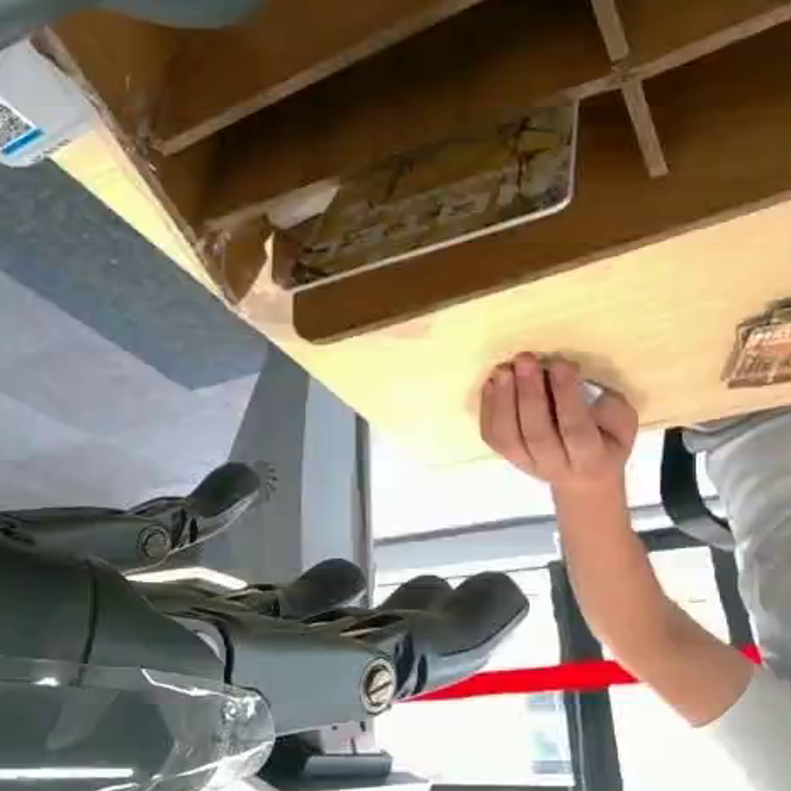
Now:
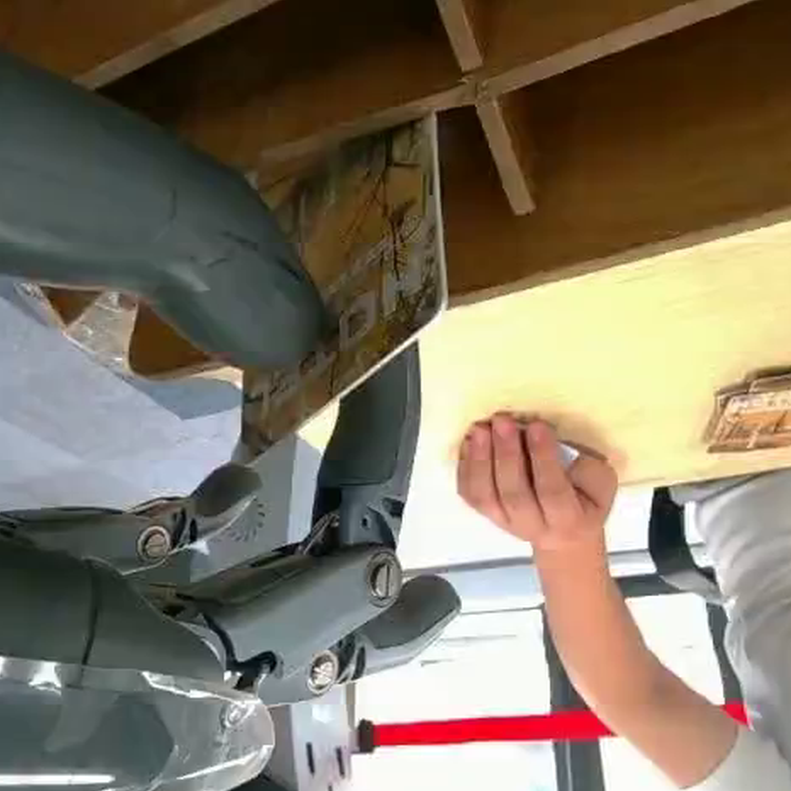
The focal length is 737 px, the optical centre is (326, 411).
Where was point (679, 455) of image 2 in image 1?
[699, 392]
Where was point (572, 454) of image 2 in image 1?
[596, 392]
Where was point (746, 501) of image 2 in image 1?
[760, 440]
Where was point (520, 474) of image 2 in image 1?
[544, 414]
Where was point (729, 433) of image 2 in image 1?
[749, 367]
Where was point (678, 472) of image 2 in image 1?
[697, 410]
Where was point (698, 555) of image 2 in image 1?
[712, 505]
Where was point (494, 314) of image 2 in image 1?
hidden
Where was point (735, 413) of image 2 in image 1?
[757, 345]
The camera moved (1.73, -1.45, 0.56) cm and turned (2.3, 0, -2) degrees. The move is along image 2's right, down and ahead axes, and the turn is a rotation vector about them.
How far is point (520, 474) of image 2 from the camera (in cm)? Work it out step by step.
In image 1: (544, 414)
Lens distortion: small
Corrected for the turn = (544, 414) rotated by (-2.3, 0, 2) degrees = (544, 451)
Parallax in x = 544 − 520 = 24 px
Pixels from centre = 544 − 326 = 218 px
Depth = (focal length × move right − pixels from centre × move ahead) ÷ parallax = (737 × 1.73 − 218 × 0.56) ÷ 24 = (1275.01 − 122.08) ÷ 24 = 1152.93 ÷ 24 = 48.0 cm
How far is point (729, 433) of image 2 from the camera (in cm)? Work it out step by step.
In image 1: (749, 367)
Lens distortion: small
Corrected for the turn = (749, 367) rotated by (-2.3, 0, 2) degrees = (749, 411)
Parallax in y = 411 − 433 = -22 px
Pixels from centre = 411 − 411 = 0 px
Depth = (focal length × move down − pixels from centre × move ahead) ÷ parallax = (737 × (-1.45) − 0 × 0.56) ÷ (-22) = (-1068.65 − 0) ÷ (-22) = -1068.65 ÷ (-22) = 48.6 cm
